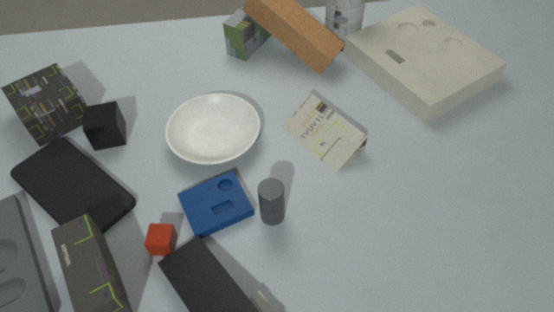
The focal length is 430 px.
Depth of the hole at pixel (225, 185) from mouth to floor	0.2 in
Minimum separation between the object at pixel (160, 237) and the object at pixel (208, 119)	3.2 in
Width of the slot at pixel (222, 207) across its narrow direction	0.4 in
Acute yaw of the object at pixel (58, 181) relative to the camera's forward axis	48°
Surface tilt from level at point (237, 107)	42°
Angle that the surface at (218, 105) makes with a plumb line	51°
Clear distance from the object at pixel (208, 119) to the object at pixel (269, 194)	2.5 in
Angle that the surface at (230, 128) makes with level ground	0°
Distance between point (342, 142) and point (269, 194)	5.3 in
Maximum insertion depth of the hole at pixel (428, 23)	0.3 in
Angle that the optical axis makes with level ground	52°
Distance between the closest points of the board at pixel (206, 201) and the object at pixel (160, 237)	0.6 in
